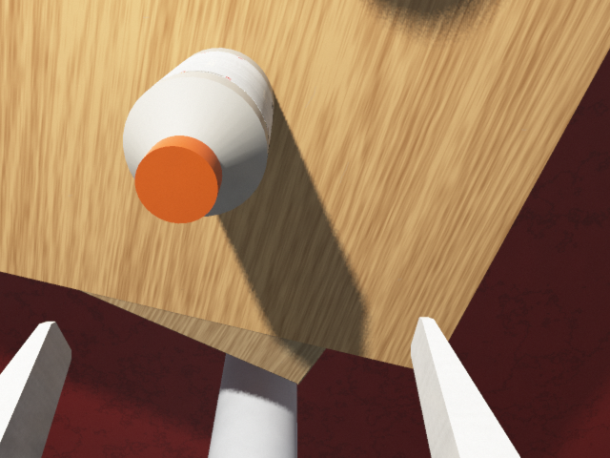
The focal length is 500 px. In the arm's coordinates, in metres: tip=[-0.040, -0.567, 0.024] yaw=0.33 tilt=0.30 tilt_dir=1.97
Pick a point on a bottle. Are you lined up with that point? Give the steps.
Bottle: pixel (200, 136)
Going straight down, the gripper lands at: (264, 156)
Error right in the image ~ -0.023 m
Error up in the image ~ 0.015 m
Image right, in the arm's axes = (cos(yaw), sin(yaw)) = (cos(0.33), sin(0.33)) = (0.946, 0.324)
Image up, in the arm's axes = (-sin(yaw), cos(yaw)) = (-0.324, 0.946)
Move = error right * image right + error up * image up = -0.023 * (0.946, 0.324) + 0.015 * (-0.324, 0.946) = (-0.027, 0.007) m
Goal = tip + move = (-0.040, -0.567) + (-0.027, 0.007) = (-0.067, -0.560) m
Distance to move = sqrt((-0.027)**2 + 0.007**2) = 0.028 m
Lined up (within 0.02 m)? 0.028 >= 0.02, so no
